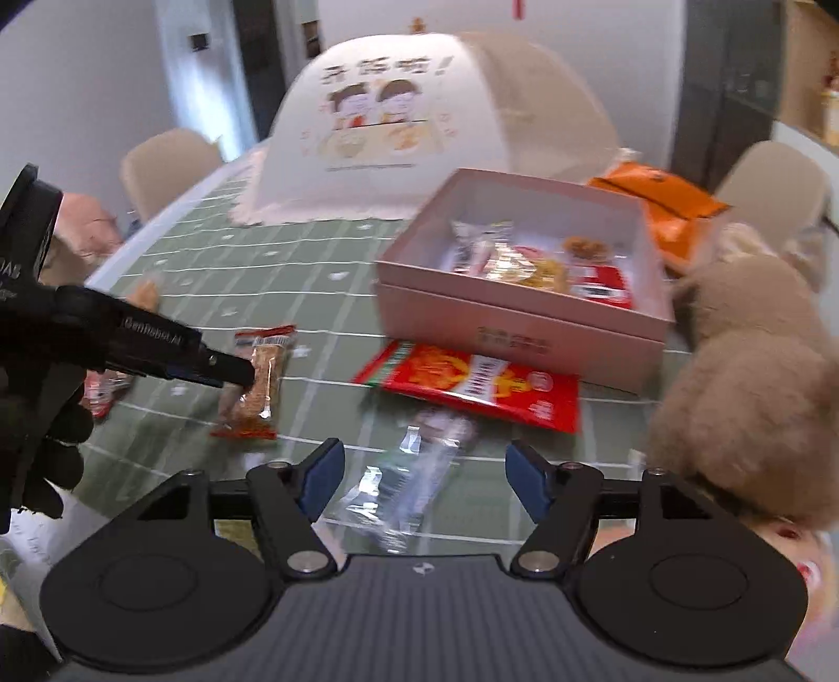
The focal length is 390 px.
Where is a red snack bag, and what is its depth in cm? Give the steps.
Location: (491, 387)
Edge pixels: (371, 361), (577, 405)
Size in pixels = √((577 - 371)² + (405 - 361)²) = 211 px
Physical size ≈ 14.1 cm
Distance = focal length · physical size / size in pixels = 390 · 14.1 / 211 = 26.1 cm
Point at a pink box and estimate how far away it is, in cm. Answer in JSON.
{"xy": [613, 347], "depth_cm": 22.6}
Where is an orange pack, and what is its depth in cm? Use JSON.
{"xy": [680, 209], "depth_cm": 30.7}
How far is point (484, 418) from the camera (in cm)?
24.4
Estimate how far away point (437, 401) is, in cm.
24.0
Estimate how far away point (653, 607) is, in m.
0.040
